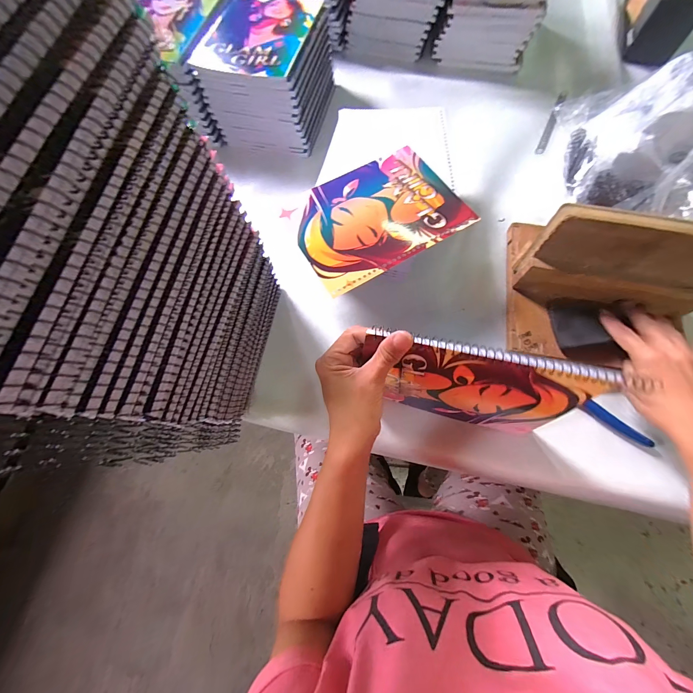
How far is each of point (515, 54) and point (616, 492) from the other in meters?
0.72

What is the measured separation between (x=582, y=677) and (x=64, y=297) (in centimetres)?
34.9

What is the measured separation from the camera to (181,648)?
0.91m

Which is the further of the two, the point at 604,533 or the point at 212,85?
the point at 604,533

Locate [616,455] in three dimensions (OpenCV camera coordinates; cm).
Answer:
(30.8, 12.4, 34.1)

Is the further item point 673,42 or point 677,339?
point 673,42

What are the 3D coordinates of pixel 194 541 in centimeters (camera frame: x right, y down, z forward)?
(-51.8, 66.5, 101.9)

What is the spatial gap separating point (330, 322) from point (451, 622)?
0.32 meters

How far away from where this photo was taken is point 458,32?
1.740ft

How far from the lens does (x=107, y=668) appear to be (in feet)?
2.89

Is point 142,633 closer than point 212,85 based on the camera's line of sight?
No

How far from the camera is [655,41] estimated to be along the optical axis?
1.718 ft

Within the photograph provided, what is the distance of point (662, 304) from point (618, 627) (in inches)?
13.74

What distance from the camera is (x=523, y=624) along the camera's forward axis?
0.725ft

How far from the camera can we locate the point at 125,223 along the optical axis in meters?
0.15

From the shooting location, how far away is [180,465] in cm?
107.3

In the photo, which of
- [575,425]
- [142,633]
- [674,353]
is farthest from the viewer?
[142,633]

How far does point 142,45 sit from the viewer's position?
144 mm

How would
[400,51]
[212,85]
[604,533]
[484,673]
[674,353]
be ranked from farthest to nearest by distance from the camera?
[604,533]
[400,51]
[212,85]
[674,353]
[484,673]

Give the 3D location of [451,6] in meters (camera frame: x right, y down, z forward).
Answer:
(0.178, -0.575, 0.506)

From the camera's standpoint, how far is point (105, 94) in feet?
0.42

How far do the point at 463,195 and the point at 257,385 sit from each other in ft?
1.41

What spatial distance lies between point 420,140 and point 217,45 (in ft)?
1.09
